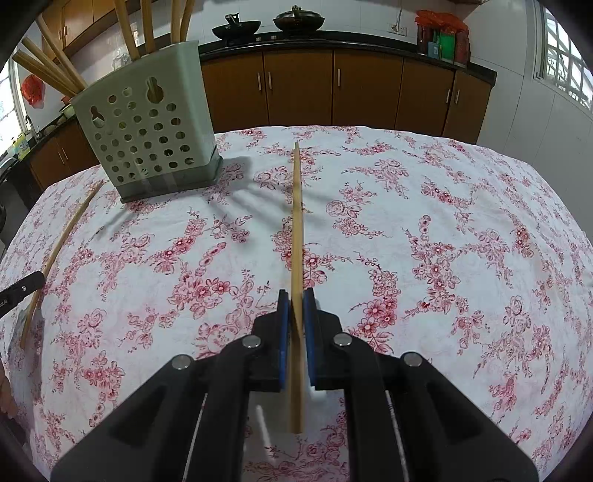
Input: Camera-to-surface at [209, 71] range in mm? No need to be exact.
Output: Around 957mm
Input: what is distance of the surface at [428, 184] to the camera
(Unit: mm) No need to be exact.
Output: Around 211mm
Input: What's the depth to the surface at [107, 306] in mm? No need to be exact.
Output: Around 128mm
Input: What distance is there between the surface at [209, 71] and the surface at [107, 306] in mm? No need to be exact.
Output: Around 1358mm
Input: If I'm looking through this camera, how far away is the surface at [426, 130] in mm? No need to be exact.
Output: Around 1231mm
